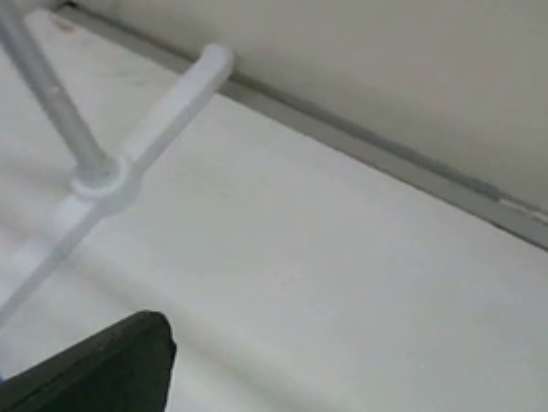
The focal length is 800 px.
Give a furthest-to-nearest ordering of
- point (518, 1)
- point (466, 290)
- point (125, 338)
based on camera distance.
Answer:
point (466, 290), point (518, 1), point (125, 338)

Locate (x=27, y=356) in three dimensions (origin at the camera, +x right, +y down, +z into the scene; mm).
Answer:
(-201, 125, 695)

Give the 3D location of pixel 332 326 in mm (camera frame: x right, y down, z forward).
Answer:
(48, 98, 649)

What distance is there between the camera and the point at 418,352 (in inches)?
24.35

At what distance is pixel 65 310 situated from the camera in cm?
71.5

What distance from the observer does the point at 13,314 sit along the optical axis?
0.722 meters

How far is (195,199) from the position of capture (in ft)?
2.484

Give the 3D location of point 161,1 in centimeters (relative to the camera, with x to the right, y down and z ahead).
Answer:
(-11.2, -20.9, 84.5)

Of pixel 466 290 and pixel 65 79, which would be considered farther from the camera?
pixel 65 79

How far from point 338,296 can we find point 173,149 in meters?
0.240

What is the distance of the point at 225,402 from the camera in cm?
63.0

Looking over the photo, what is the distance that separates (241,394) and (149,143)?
272mm

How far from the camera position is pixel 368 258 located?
0.680 m

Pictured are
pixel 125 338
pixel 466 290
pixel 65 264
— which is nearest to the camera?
pixel 125 338

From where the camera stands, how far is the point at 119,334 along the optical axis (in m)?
0.133

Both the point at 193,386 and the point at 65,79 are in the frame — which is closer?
the point at 193,386

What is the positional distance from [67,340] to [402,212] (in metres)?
0.304

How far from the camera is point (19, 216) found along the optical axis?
79.1cm

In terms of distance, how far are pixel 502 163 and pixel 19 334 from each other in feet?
1.430

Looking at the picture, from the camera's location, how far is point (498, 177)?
683 mm

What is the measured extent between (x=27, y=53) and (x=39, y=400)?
56.5 cm

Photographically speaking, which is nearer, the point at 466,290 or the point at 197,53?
the point at 466,290

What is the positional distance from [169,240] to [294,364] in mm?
175
